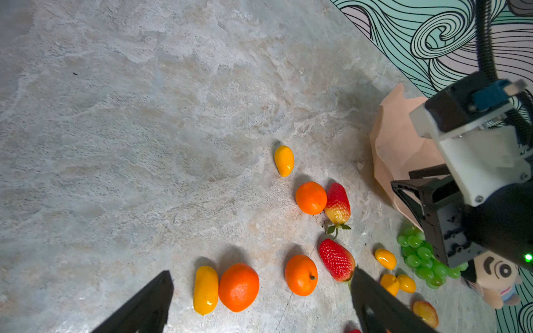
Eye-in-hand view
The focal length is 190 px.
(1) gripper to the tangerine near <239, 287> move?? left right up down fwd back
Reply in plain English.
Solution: To get to the tangerine near <239, 287>: 0.9 inches left, 3.6 inches down and 2.1 inches forward.
